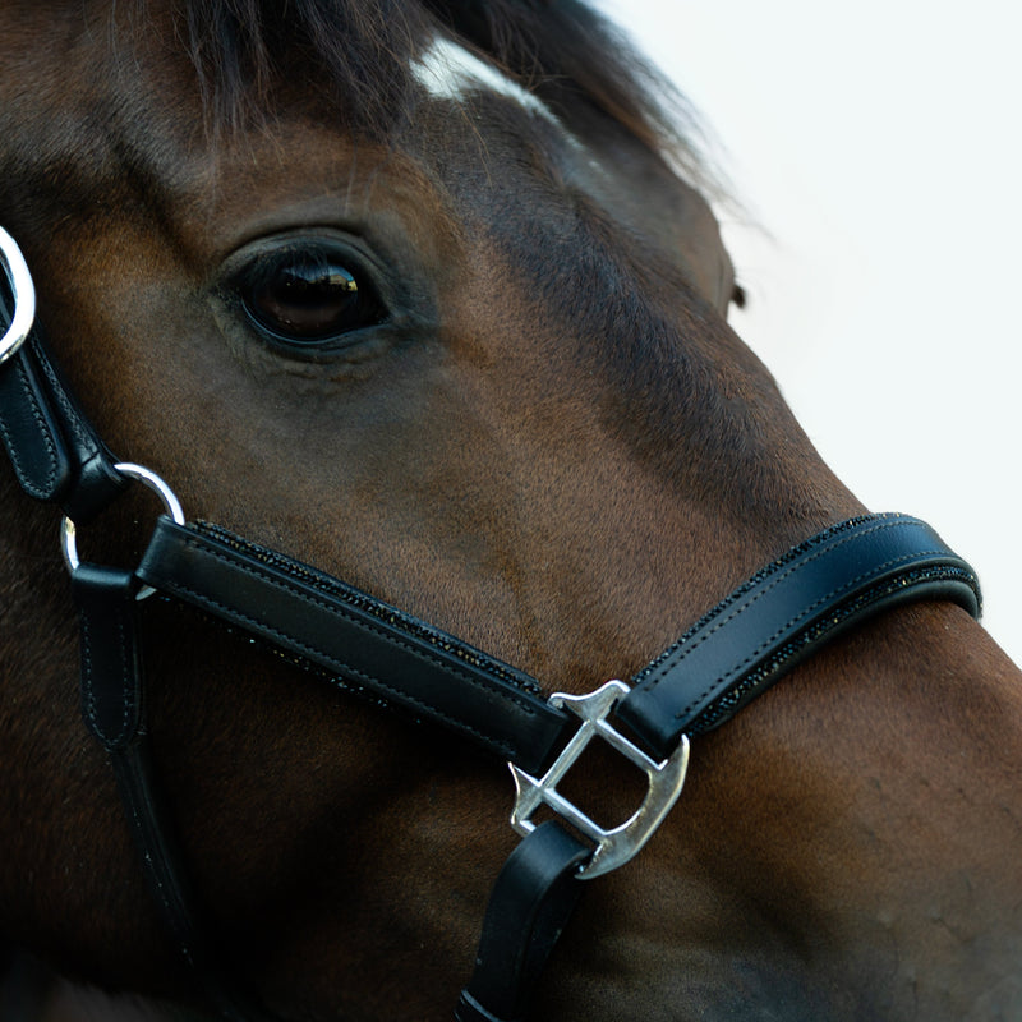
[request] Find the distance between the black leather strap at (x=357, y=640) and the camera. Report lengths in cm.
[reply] I'd estimate 51.0 cm.
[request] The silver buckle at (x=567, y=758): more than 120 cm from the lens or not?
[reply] no
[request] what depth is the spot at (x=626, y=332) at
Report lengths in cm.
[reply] Looks like 54.0 cm.
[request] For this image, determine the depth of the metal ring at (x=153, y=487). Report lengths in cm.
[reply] The depth is 52.1 cm.
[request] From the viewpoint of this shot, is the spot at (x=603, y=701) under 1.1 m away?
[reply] yes
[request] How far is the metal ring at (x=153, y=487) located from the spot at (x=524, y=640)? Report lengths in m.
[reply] About 0.121 m, straight-line.
